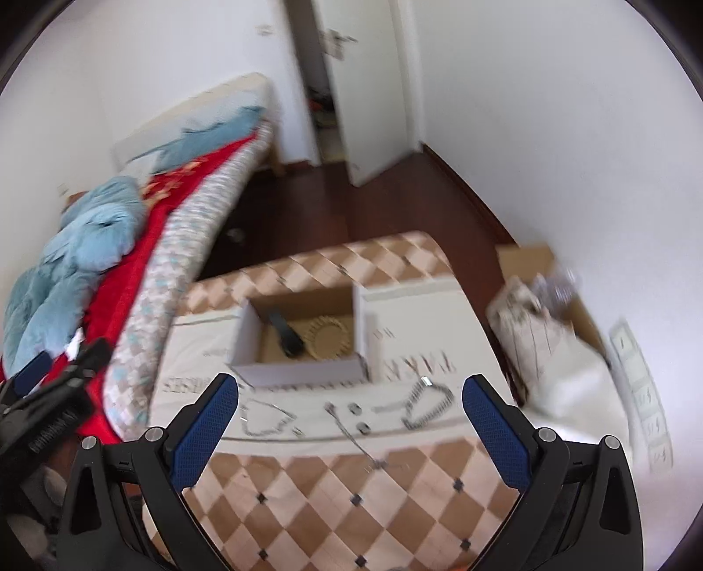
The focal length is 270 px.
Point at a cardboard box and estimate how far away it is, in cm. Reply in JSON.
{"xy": [301, 306], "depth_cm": 42.2}
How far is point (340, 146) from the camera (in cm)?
235.8
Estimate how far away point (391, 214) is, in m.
1.43
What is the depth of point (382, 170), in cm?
183.5
